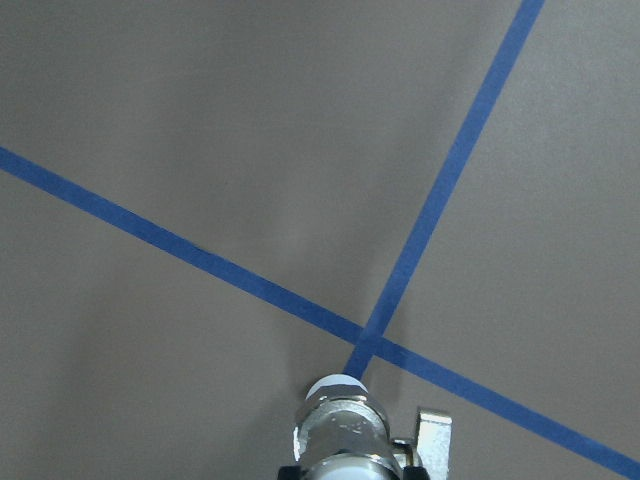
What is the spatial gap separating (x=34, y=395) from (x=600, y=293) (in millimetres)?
290

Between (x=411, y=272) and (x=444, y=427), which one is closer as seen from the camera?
(x=444, y=427)

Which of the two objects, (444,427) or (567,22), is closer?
(444,427)

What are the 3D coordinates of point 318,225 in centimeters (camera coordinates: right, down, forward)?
(-0.1, -0.8, 23.1)

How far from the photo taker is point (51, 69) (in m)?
0.23

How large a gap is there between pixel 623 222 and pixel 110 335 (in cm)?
26.3

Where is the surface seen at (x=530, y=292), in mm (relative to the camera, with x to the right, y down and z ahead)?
(106, 25, 233)

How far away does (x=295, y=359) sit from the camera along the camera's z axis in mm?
233

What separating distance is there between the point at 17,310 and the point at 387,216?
0.626 feet

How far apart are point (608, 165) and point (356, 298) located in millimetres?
142

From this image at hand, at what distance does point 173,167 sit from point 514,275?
0.584 ft

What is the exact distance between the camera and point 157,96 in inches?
8.97

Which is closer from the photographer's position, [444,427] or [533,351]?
[444,427]

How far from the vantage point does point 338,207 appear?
0.23 m

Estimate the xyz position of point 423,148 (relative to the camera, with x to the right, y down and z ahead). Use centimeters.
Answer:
(5.1, -4.6, 23.0)

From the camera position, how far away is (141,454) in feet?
0.77

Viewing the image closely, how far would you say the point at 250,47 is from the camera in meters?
0.23

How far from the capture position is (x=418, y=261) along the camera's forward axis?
0.761 ft

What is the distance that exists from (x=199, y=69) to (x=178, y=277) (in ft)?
0.34

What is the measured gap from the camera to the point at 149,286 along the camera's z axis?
0.23 m

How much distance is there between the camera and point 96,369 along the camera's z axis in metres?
0.23
